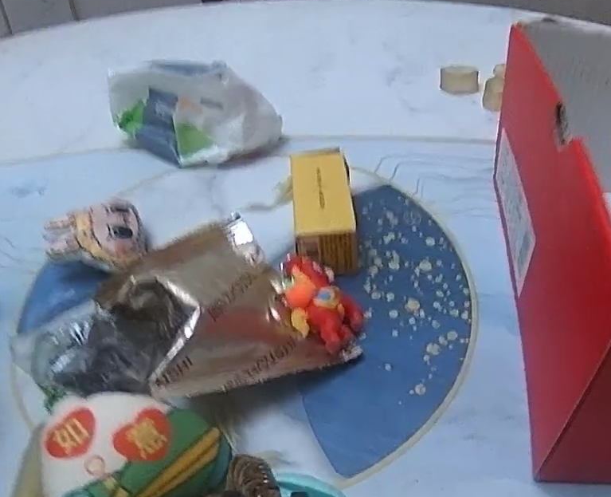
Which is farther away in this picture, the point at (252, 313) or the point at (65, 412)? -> the point at (252, 313)
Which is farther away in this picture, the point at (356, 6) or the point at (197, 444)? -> the point at (356, 6)
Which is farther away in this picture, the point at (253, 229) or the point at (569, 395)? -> the point at (253, 229)
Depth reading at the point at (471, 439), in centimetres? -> about 23.8cm
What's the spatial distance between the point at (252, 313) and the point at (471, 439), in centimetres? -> about 11.0cm
